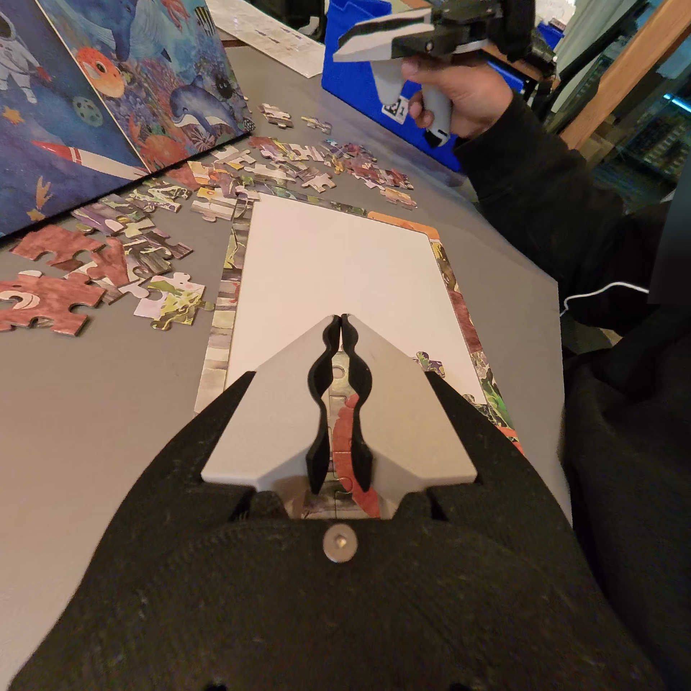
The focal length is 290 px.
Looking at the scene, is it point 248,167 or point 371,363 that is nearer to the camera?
point 371,363

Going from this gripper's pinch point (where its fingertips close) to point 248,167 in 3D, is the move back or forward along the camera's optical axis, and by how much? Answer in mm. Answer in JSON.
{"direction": "forward", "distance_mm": 140}

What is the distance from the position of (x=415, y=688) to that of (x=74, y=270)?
9.48 inches

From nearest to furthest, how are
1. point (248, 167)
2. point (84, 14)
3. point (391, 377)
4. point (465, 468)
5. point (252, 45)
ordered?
point (465, 468) → point (391, 377) → point (84, 14) → point (248, 167) → point (252, 45)

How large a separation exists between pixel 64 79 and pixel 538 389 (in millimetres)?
413

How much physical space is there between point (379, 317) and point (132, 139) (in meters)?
0.235

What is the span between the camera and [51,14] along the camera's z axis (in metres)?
0.180

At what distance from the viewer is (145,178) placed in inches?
9.33

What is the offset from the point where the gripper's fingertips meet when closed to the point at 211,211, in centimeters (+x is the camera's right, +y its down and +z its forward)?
(-11.2, -9.8, 9.0)

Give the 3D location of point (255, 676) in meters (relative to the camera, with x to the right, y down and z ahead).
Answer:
(-0.012, 0.043, 0.037)

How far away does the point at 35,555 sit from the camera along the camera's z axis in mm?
111

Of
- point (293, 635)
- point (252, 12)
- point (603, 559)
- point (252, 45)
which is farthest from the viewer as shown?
point (252, 12)

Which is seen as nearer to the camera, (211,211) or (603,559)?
(603,559)

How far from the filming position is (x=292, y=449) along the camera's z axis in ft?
0.230

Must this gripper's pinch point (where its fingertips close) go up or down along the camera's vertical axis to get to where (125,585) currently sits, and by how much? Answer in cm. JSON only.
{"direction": "down", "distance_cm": 5.4}

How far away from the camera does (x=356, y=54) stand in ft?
0.976

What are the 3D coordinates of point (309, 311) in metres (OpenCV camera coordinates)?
(-0.027, -0.025, 0.218)

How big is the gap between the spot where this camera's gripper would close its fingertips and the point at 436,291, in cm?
15.9

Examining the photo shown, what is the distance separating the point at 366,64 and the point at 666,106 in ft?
19.807

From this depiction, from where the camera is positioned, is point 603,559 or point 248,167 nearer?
point 603,559

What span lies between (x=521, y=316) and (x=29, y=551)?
37.7 cm

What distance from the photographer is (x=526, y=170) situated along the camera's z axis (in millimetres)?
322

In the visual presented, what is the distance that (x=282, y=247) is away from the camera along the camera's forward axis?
0.246 metres

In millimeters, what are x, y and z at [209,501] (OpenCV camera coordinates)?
(-28, 32, 60)

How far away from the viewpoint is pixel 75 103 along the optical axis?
0.633 feet

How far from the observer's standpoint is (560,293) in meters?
0.379

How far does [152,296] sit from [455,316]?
24.1cm
